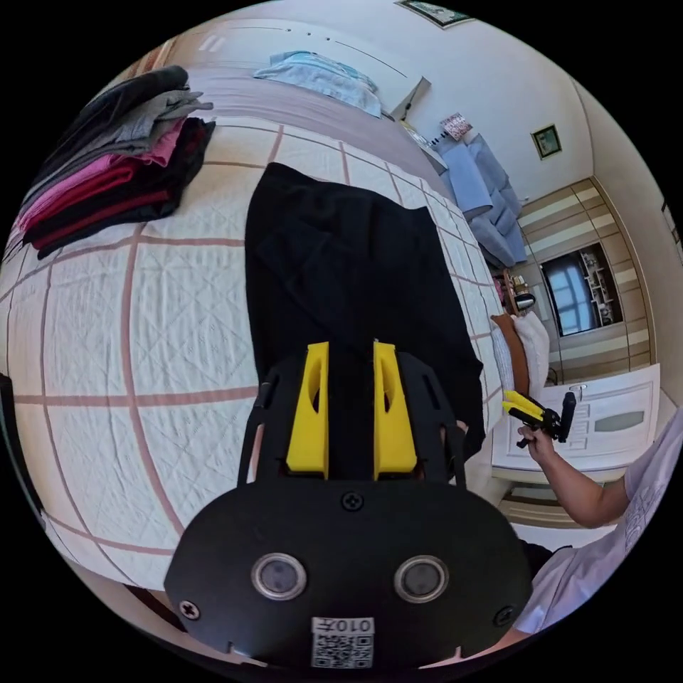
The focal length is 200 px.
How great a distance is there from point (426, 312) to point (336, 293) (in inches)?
6.16

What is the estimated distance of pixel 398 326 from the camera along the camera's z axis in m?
0.24

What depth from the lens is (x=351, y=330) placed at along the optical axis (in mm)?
203

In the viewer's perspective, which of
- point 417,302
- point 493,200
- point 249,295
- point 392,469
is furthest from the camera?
point 493,200

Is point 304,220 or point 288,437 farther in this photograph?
point 304,220

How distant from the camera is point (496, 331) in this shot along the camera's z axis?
1.430ft

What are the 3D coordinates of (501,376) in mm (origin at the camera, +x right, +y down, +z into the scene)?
(418, 76, 434)

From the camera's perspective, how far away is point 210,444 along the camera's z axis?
0.415 ft

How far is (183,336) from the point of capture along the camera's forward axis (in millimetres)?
131

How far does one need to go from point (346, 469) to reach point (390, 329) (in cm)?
16.5

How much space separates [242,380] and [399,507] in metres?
0.15

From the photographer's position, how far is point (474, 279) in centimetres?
46.4

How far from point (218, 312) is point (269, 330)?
49 mm

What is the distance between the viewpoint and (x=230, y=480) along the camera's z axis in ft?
0.42

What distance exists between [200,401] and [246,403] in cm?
3.9

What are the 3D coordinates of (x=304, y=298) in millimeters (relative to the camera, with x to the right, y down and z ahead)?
(-40, -48, 186)

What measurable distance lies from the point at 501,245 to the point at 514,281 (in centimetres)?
37.2

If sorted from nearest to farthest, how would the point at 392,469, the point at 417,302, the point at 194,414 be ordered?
the point at 392,469 → the point at 194,414 → the point at 417,302

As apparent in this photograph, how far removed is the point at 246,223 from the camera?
17.2 centimetres

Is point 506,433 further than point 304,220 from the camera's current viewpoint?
Yes

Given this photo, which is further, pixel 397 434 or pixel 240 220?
pixel 240 220

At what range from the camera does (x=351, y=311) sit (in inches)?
8.18

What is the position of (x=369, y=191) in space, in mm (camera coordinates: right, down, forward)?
(43, -278, 286)
